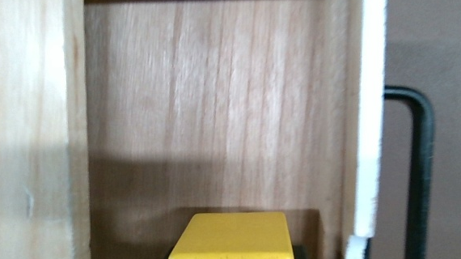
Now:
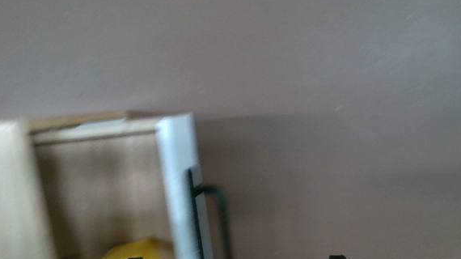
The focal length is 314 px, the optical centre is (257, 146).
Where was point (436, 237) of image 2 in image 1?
out of view
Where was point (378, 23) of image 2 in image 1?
out of view
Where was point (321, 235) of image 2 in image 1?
out of view
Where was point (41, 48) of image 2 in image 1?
out of view
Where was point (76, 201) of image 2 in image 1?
[137, 107]
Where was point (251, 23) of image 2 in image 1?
out of view
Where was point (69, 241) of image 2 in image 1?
[113, 178]
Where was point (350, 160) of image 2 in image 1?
out of view
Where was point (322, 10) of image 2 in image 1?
out of view
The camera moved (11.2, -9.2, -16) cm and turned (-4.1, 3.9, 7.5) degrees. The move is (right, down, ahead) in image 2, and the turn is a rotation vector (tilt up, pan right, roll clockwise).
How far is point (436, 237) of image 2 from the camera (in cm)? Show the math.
In image 1: out of view, so can't triangulate
Depth ≈ 46.5 cm
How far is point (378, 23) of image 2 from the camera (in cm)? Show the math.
In image 1: out of view, so can't triangulate
Depth ≈ 42.5 cm
